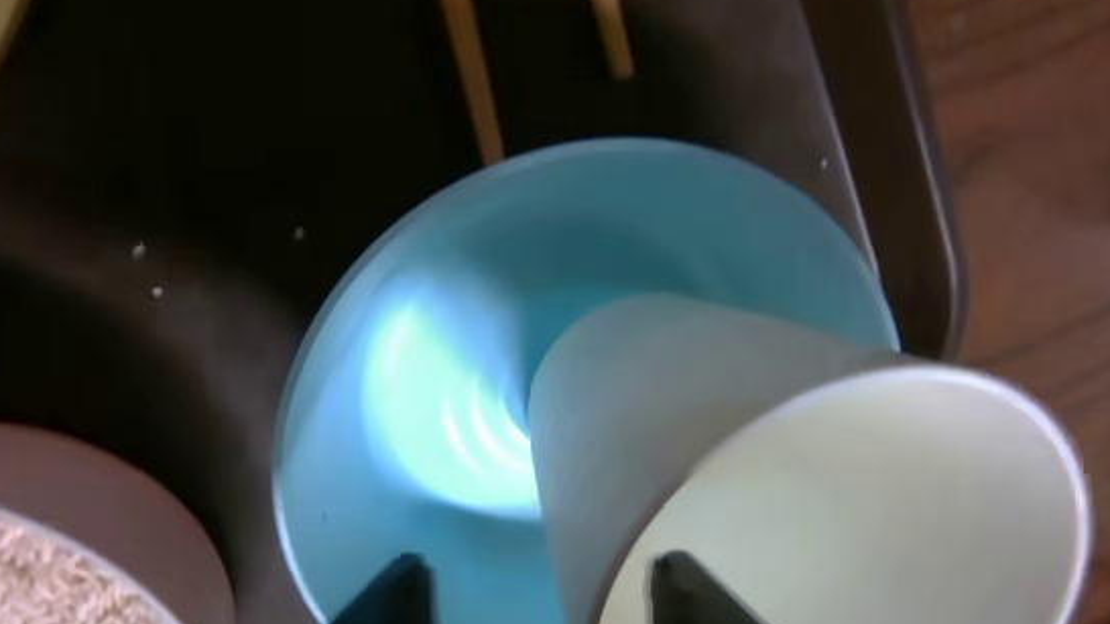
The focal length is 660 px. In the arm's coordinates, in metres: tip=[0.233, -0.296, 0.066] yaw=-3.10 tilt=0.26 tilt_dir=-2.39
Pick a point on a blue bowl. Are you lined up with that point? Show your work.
Blue bowl: pixel (411, 393)
Going straight down, the gripper lands at: (479, 426)
Gap right in the picture: about -0.015 m
Gap up in the picture: about 0.010 m
Picture right, in the arm's axes = (cos(yaw), sin(yaw)) = (cos(-3.10), sin(-3.10)) = (-0.999, -0.042)
Picture up, in the arm's axes = (-sin(yaw), cos(yaw)) = (0.042, -0.999)
Move = gap right * picture right + gap up * picture up = -0.015 * (-0.999, -0.042) + 0.010 * (0.042, -0.999) = (0.015, -0.009) m
Goal = tip + move = (0.233, -0.296) + (0.015, -0.009) = (0.248, -0.305) m
Distance to move = sqrt(0.015^2 + (-0.009)^2) = 0.017 m
Lined up (within 0.02 m)? 0.017 < 0.02, so yes
